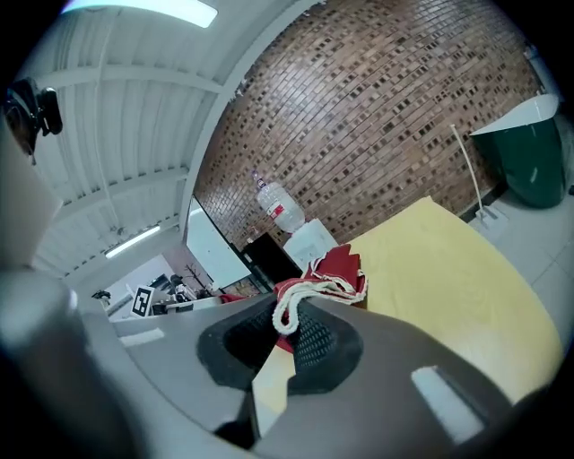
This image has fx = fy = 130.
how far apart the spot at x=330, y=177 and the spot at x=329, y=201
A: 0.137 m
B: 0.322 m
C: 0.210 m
C
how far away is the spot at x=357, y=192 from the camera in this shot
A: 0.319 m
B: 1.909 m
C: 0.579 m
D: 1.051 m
D
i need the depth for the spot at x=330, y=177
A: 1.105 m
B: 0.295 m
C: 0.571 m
A
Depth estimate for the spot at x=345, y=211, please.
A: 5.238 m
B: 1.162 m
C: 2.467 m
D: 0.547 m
B
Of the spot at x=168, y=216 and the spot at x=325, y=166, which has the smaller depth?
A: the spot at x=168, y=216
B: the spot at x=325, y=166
B
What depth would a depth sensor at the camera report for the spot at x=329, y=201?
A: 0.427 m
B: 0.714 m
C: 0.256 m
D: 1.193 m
D
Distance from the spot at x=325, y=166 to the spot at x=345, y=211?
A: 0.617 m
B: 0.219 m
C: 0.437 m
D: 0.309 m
C
